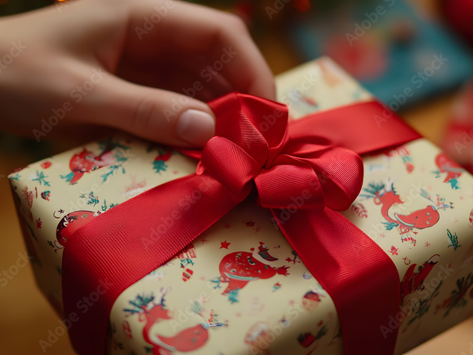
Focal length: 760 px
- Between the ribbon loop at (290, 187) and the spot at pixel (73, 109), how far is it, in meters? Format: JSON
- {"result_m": 0.138}
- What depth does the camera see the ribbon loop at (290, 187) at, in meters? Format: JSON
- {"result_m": 0.356}
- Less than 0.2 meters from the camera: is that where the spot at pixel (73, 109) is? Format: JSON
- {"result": false}
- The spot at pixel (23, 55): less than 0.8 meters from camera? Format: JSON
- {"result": true}
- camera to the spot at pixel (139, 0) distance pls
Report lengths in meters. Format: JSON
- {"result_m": 0.443}
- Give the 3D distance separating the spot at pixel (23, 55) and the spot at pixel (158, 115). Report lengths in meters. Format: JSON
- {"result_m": 0.094}
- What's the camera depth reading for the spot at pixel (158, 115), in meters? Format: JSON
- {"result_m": 0.392}
